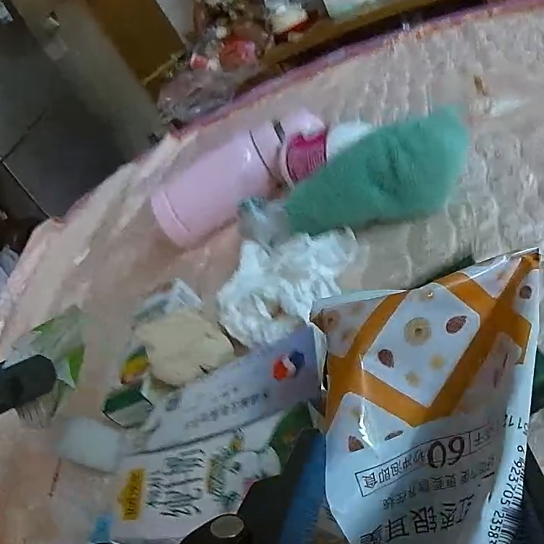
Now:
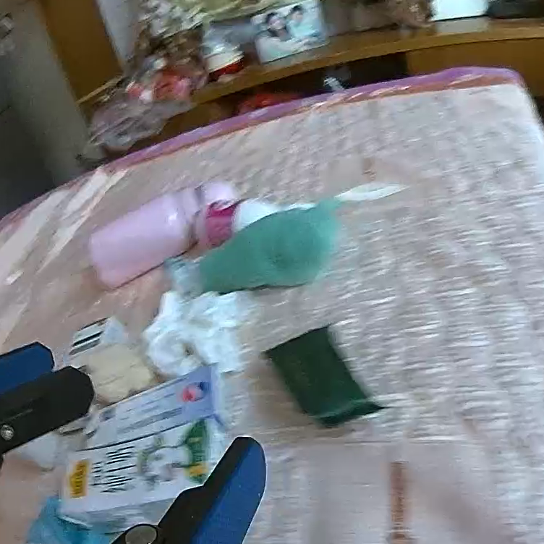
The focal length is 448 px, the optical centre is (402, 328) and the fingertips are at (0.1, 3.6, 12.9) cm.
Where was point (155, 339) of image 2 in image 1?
[234, 300]
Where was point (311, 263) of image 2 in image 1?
[434, 184]
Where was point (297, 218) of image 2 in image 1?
[409, 130]
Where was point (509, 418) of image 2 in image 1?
out of view
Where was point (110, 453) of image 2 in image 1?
[171, 458]
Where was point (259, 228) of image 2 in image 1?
[359, 149]
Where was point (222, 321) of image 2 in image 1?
[321, 269]
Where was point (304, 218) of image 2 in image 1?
[418, 127]
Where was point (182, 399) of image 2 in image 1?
[270, 377]
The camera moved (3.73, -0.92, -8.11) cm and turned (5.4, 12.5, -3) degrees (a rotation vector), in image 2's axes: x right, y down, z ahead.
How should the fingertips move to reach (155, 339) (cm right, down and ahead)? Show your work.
In image 1: (234, 300)
Lens distortion: too large to triangulate
Depth by eye ≈ 30.2 cm
Right of the camera ≈ -18.7 cm
Down from the camera ≈ 0.8 cm
Offset = (right, down, depth) - fingertips = (-18.7, 0.8, 30.2) - (0.1, 3.6, 12.9) = (-18.8, -2.8, 17.3) cm
Between the fingers? no
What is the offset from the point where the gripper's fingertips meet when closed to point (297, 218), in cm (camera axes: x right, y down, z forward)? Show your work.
In image 1: (409, 130)
Lens distortion: too large to triangulate
Depth by eye ≈ 32.6 cm
Right of the camera ≈ -8.0 cm
Down from the camera ≈ -8.3 cm
Offset = (right, down, depth) - fingertips = (-8.0, -8.3, 32.6) - (0.1, 3.6, 12.9) = (-8.1, -11.9, 19.7) cm
Between the fingers? no
